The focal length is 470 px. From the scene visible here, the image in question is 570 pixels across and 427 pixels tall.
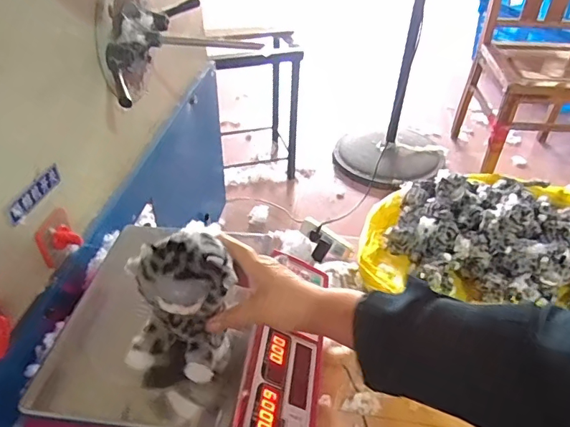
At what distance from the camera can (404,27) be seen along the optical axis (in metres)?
1.776

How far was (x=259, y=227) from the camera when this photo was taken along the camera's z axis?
5.063 feet

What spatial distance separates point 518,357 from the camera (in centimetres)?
34.0

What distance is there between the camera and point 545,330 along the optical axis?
1.115 ft

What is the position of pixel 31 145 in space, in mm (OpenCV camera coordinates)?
(-307, -83, 569)

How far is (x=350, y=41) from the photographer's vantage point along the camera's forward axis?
2030 mm

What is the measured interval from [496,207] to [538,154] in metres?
0.752

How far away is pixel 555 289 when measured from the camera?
1255 mm

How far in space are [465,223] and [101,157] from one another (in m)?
1.054

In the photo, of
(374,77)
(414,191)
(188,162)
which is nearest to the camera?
(188,162)

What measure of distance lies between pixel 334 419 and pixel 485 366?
723 mm

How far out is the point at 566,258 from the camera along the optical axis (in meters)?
1.260

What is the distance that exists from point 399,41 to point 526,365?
5.773ft

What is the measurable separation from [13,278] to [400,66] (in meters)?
1.818

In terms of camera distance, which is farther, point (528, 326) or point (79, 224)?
point (79, 224)

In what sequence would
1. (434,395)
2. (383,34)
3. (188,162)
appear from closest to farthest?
(434,395) → (188,162) → (383,34)

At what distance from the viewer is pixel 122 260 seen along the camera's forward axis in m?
0.672

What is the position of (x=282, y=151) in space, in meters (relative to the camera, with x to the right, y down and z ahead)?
(-0.011, -0.235, 1.782)

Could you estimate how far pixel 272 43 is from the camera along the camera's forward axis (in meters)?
1.513

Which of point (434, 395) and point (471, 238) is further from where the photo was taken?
point (471, 238)

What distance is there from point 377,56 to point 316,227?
3.237 feet

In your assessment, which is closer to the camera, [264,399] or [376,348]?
[376,348]

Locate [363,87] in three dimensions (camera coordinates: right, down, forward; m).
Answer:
(0.368, -0.587, 2.196)
